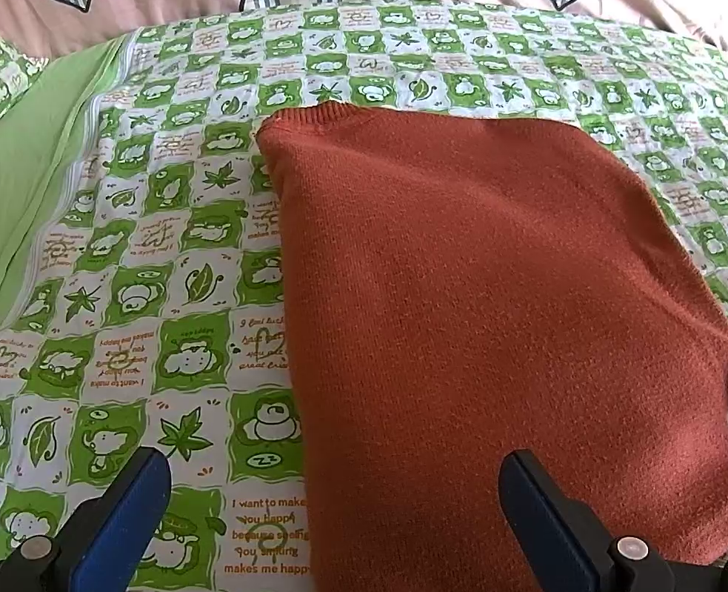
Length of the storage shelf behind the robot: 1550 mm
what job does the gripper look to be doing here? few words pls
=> handling or folding a garment
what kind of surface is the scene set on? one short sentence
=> It looks like a bed covered with a printed fabric.
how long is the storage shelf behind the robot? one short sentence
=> The storage shelf is 1550 mm long.
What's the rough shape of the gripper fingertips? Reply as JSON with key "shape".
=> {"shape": "elongated with rounded tips"}
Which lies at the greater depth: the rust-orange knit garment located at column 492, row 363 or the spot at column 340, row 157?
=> the spot at column 340, row 157
